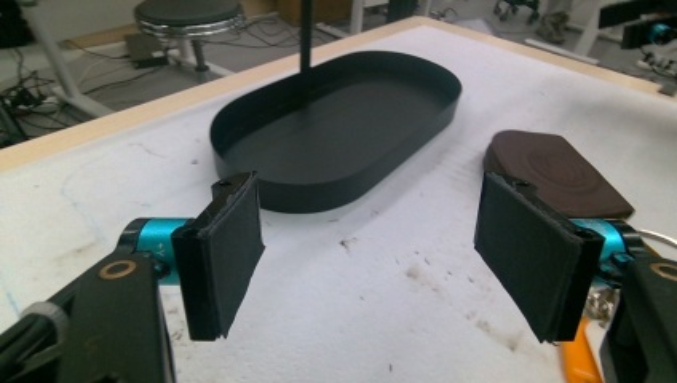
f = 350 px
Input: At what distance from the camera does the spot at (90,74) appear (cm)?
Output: Approx. 178 cm.
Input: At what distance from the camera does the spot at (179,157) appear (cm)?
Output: Approx. 31 cm.
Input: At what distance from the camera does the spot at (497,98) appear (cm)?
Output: Approx. 43 cm.
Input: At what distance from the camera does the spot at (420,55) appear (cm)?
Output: Approx. 52 cm.
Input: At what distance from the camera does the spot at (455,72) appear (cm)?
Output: Approx. 48 cm.
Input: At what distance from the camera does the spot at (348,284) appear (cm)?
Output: Approx. 22 cm.
